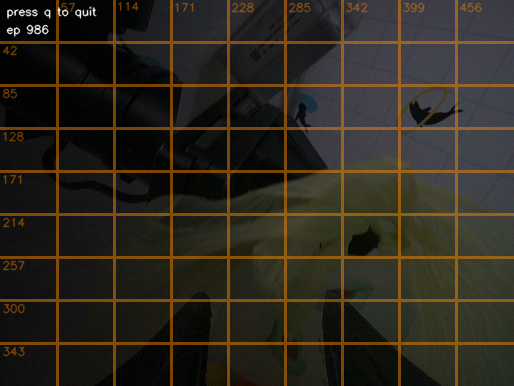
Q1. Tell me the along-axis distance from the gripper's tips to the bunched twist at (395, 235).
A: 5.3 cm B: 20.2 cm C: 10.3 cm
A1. A: 5.3 cm

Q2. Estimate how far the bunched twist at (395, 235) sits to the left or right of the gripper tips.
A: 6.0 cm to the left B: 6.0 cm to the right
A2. B: 6.0 cm to the right

